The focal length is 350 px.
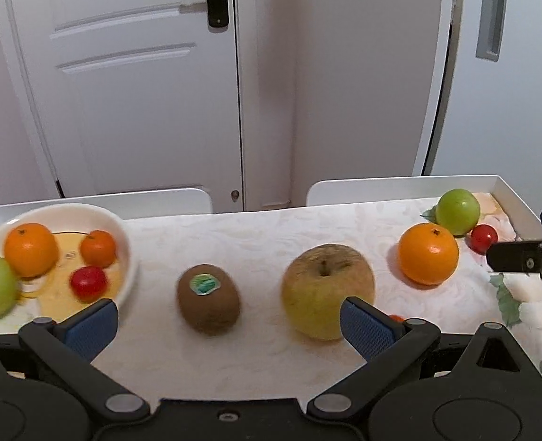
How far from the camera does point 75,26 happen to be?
2.988 ft

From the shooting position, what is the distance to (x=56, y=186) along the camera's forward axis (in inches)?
49.79

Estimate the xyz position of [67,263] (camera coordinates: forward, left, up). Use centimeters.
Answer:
(31.2, 20.4, -4.4)

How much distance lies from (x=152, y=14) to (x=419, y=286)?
3.568 ft

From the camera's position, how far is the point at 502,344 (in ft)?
0.260

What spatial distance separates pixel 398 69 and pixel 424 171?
159mm

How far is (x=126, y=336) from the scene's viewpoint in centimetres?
26.2

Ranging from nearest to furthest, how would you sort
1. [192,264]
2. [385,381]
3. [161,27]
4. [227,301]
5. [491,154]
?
1. [385,381]
2. [227,301]
3. [192,264]
4. [491,154]
5. [161,27]

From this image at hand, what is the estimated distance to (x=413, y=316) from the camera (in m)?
0.288

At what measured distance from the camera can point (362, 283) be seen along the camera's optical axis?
0.242 metres

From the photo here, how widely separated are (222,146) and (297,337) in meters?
1.106

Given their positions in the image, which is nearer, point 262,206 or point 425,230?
point 425,230

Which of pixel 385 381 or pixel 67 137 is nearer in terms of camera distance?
pixel 385 381

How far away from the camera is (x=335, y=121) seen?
0.811 meters

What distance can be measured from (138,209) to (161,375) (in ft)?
0.628

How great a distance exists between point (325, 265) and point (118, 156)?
1.202 m

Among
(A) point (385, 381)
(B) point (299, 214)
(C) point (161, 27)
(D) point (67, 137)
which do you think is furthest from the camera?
(D) point (67, 137)

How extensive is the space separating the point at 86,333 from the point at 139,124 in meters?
1.215

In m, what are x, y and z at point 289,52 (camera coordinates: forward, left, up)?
(1.101, -0.075, 0.566)

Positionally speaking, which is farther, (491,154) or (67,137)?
(67,137)

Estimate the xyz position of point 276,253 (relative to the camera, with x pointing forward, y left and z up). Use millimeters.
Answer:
(345, -5, -32)

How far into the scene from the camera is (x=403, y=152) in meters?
0.505

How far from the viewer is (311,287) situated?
0.242 meters
